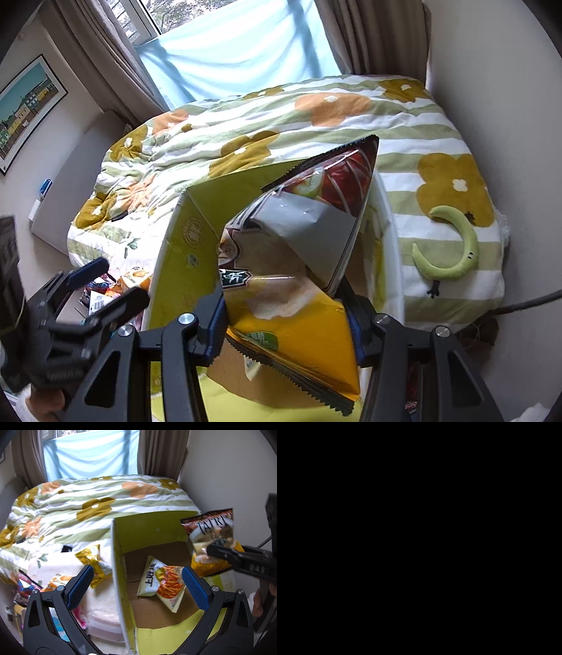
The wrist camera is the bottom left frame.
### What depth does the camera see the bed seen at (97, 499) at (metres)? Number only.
0.747

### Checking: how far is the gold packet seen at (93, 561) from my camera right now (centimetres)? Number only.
25.9

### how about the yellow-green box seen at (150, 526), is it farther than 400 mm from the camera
No.

